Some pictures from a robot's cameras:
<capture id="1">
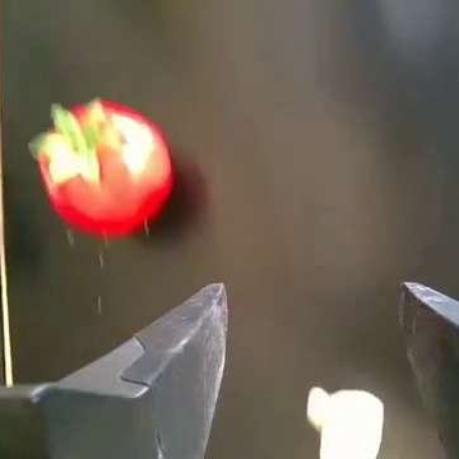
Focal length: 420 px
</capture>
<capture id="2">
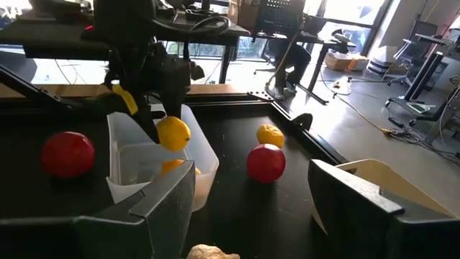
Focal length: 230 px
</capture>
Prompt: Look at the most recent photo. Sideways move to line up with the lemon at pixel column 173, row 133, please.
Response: 10.1 centimetres left to line up with the lemon at pixel column 173, row 133.

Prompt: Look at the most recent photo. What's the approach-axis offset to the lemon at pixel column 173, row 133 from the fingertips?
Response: Approximately 21.9 centimetres.

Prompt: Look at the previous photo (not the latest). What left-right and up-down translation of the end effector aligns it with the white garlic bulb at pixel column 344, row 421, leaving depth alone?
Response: Move the gripper 2.1 centimetres right and 10.7 centimetres down.

